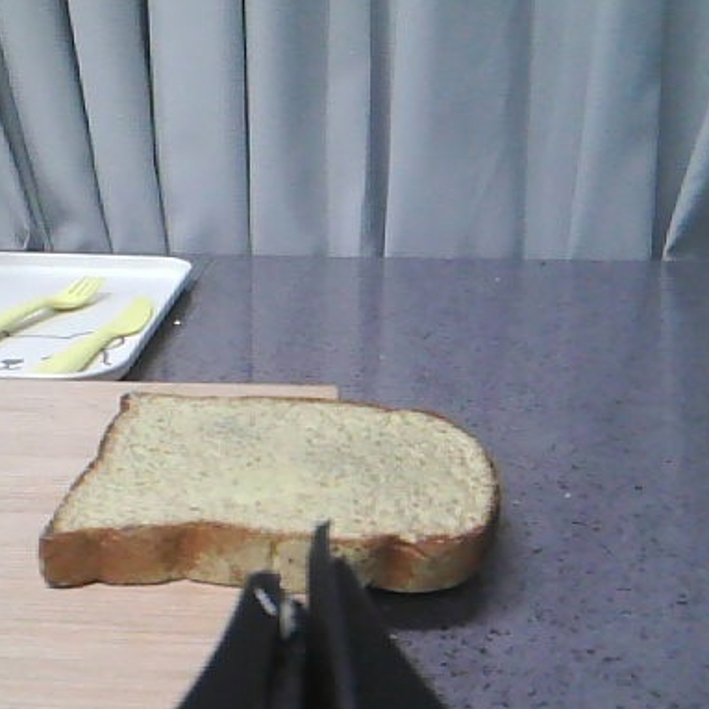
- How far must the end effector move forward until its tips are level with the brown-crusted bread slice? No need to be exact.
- about 17 cm
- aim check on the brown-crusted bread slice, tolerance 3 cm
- nope
